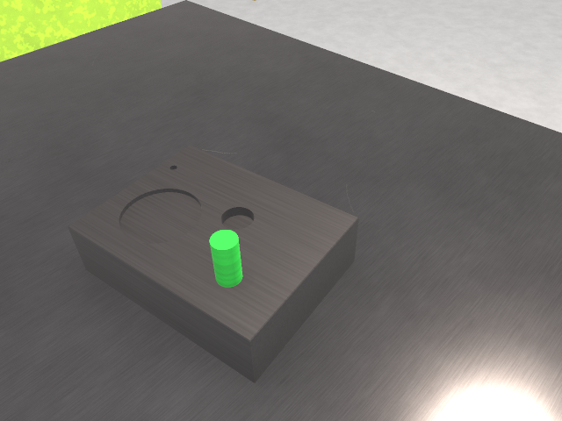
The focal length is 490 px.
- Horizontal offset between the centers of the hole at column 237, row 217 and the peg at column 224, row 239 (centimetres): 4.7 centimeters
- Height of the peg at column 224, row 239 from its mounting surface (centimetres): 2.8 centimeters
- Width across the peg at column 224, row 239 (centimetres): 1.4 centimeters
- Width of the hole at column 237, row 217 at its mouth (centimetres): 2.0 centimeters
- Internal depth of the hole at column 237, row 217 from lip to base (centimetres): 0.7 centimeters
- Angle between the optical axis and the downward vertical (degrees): 48°
